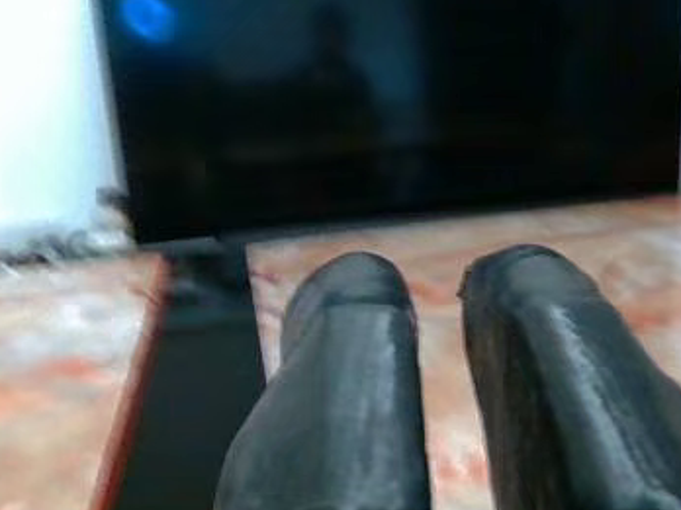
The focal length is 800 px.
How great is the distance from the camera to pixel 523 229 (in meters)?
0.913

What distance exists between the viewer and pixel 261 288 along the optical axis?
0.774 metres

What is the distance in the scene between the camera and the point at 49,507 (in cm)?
40.8

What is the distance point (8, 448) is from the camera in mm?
479

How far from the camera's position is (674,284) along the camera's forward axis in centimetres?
68.9

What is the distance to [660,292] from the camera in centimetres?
66.7

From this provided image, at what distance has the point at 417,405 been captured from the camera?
71 mm

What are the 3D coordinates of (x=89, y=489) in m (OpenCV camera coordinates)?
(-0.139, 0.130, 0.424)

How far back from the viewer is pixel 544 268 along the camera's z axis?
0.089 meters

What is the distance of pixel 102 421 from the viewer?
0.507m

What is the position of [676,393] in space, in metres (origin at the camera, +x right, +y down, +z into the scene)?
(0.031, 0.013, 0.072)
